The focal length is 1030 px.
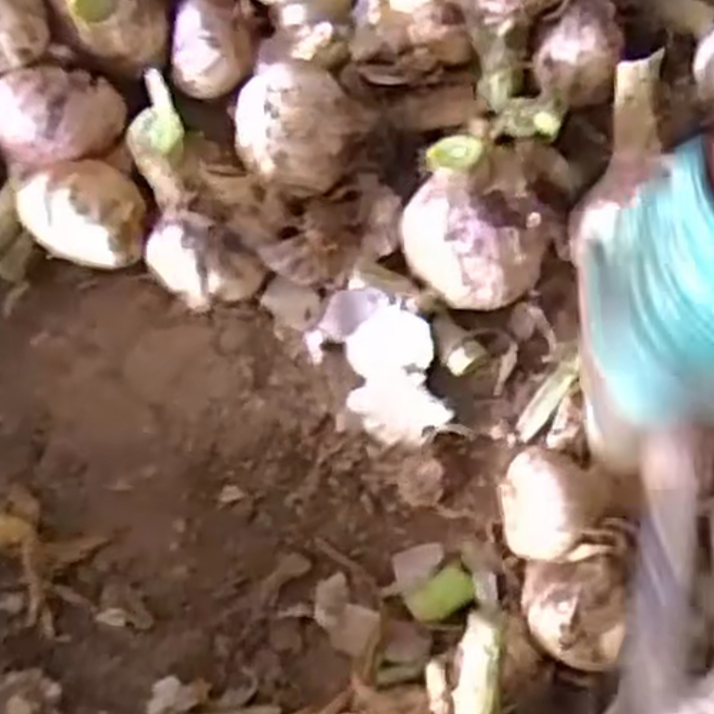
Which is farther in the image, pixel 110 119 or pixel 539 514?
pixel 110 119

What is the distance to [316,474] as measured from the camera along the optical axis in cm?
45.3

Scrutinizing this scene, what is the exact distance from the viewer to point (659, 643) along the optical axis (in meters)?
0.32

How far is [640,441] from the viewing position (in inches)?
13.15

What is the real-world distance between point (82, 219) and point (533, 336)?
198mm

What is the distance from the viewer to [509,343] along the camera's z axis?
1.457 feet

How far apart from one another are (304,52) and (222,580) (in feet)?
0.76

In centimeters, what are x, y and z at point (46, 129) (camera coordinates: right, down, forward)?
(-13.0, -9.6, 43.9)

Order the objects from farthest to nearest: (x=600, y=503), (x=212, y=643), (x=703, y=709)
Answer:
1. (x=212, y=643)
2. (x=600, y=503)
3. (x=703, y=709)

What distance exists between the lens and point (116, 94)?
45.8 cm

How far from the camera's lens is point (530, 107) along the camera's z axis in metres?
0.44

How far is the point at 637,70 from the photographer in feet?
1.38

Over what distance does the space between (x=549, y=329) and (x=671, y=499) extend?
13.8 cm

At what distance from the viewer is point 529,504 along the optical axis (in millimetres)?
399

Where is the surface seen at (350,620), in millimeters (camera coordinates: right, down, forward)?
(-2, 110, 438)

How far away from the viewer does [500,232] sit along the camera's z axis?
412 mm

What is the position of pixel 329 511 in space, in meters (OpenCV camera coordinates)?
(-0.012, 0.067, 0.453)

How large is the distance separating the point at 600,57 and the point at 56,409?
0.28 m

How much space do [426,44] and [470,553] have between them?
0.22m

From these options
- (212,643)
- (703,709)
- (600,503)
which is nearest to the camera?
(703,709)

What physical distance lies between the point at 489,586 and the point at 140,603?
0.14 metres

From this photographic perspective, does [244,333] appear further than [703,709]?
Yes

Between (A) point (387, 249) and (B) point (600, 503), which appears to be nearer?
(B) point (600, 503)
